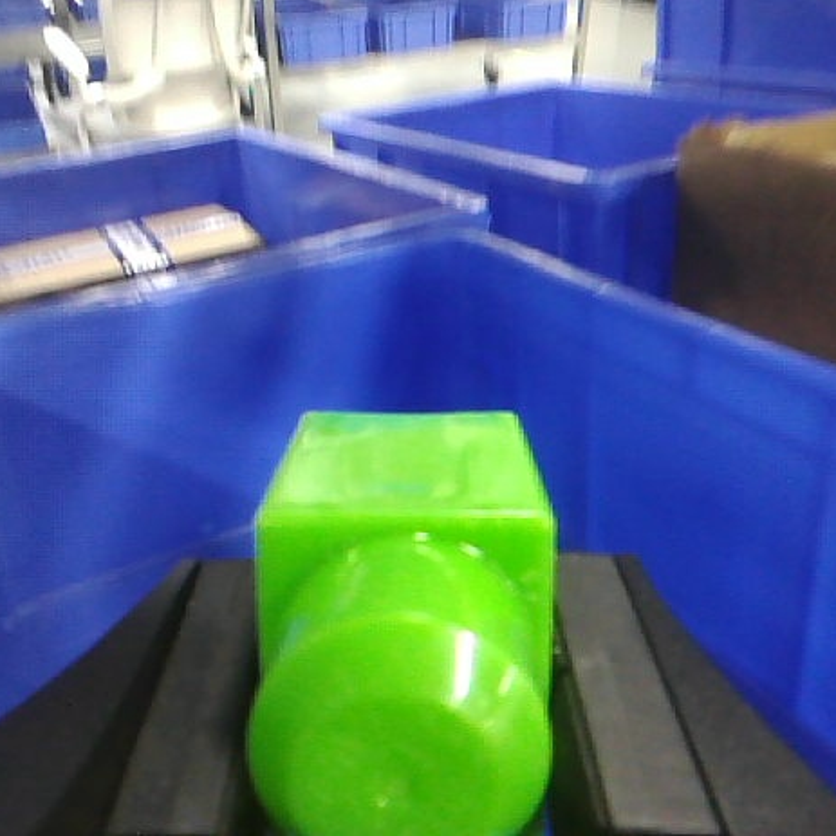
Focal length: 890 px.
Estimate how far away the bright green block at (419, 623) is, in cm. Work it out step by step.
Real size ≈ 3.1 cm
Edges: (257, 623), (553, 623)
Size in pixels = 553 - 257 = 296 px
Depth = focal length · real size / size in pixels = 890 · 3.1 / 296 = 9.3 cm
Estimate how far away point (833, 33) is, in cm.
87.2
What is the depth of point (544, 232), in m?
0.689
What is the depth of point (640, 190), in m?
0.647
